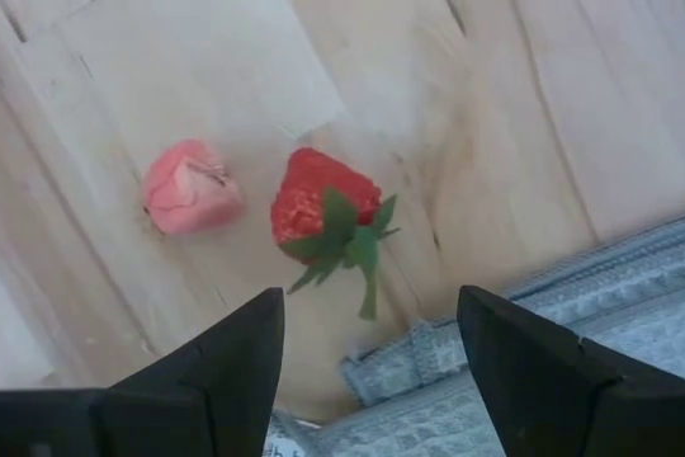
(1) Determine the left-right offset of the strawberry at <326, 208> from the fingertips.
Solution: 1.2 cm to the left
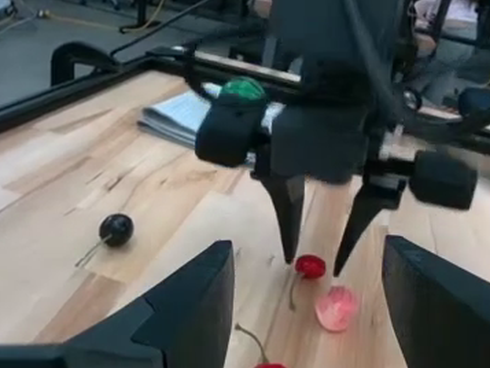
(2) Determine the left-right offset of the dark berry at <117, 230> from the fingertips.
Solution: 12.0 cm to the left
